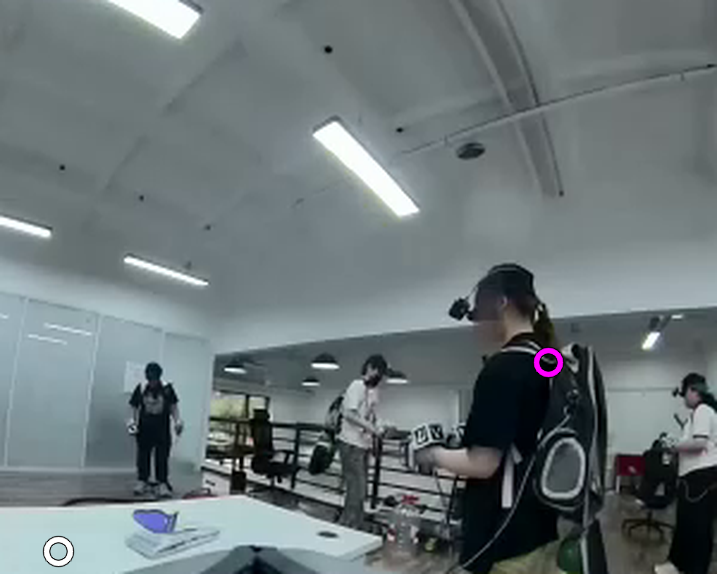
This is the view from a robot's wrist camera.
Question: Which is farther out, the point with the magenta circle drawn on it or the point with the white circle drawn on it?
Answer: the point with the magenta circle drawn on it

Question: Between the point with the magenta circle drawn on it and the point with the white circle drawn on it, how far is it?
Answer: 1.24 metres

